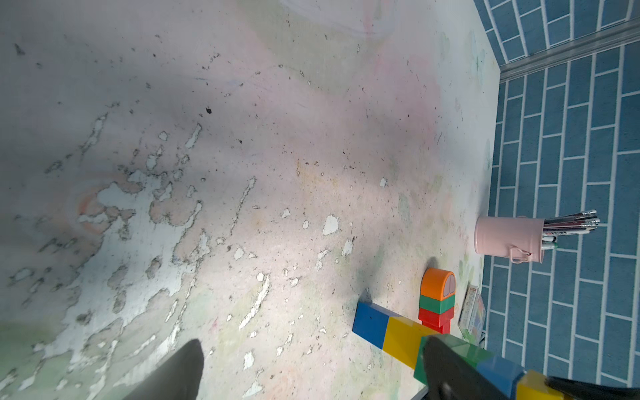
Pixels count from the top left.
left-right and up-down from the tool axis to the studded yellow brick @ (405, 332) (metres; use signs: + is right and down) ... [0.087, 0.101]
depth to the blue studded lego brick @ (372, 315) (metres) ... 0.239
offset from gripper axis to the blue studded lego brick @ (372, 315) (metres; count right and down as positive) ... [0.063, 0.110]
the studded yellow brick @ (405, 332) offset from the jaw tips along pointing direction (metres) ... 0.080
